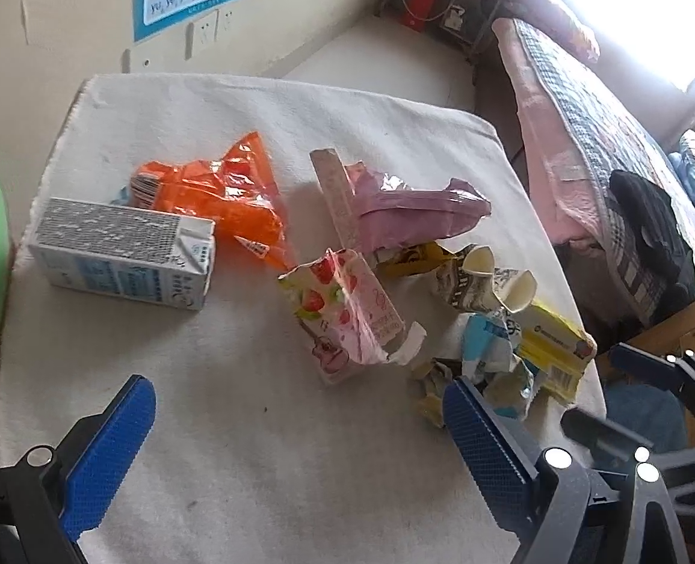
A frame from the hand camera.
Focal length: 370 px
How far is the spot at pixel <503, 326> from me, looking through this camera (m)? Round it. 0.21 metres
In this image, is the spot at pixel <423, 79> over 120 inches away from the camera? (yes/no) No
